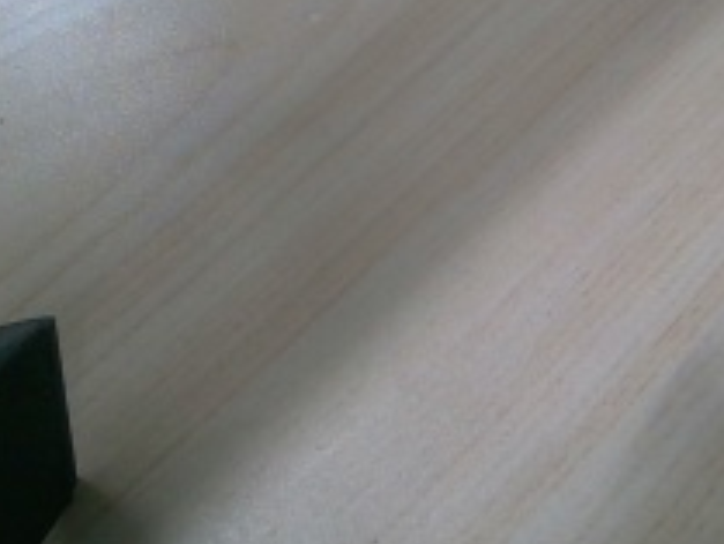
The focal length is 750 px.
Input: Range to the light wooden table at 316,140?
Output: 17.3 cm
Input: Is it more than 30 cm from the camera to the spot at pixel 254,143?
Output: No
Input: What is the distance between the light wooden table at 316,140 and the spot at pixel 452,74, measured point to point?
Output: 3.8 cm
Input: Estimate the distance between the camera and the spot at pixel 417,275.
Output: 15.1 cm
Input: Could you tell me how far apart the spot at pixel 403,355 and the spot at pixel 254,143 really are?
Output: 6.3 cm
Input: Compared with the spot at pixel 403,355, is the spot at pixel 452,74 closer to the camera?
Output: No
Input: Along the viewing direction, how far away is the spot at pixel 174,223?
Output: 16.2 cm
